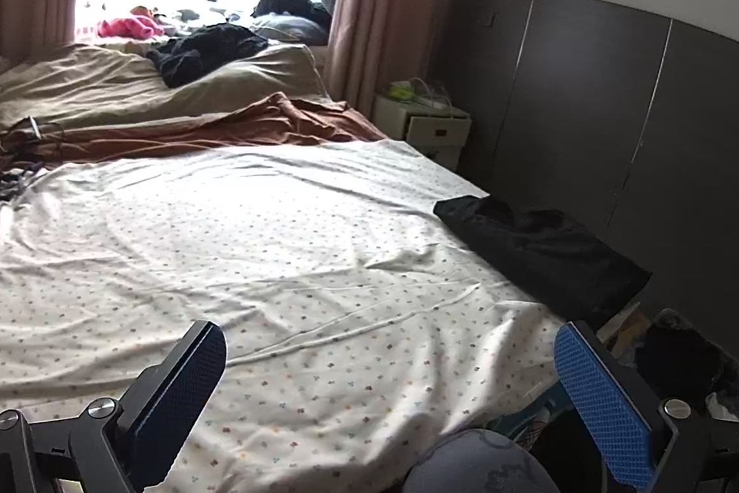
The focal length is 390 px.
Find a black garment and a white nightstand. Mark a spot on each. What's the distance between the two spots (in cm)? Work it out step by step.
Black garment: pixel (182, 61), depth ≈ 115.4 cm
White nightstand: pixel (439, 134), depth ≈ 187.5 cm
Gap across the image ≈ 96.6 cm
Depth gap = 187.5 − 115.4 = 72.1 cm
Total distance = √(gap across the image² + depth gap²) = √(96.6² + 72.1²) = 120.5 cm
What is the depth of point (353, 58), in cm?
181.6
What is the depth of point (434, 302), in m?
0.561
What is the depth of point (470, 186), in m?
1.018
